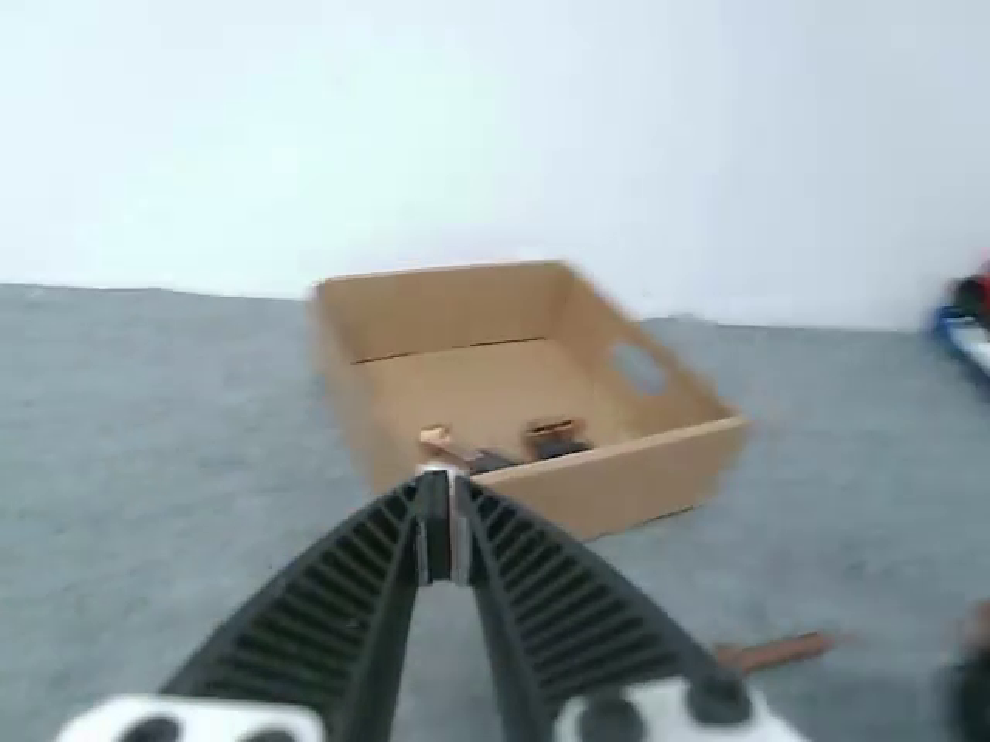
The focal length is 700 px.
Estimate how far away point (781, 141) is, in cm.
53.0
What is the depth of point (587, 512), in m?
0.360
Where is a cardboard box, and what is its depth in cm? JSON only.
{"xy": [480, 348], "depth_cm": 50.8}
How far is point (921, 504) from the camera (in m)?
0.457
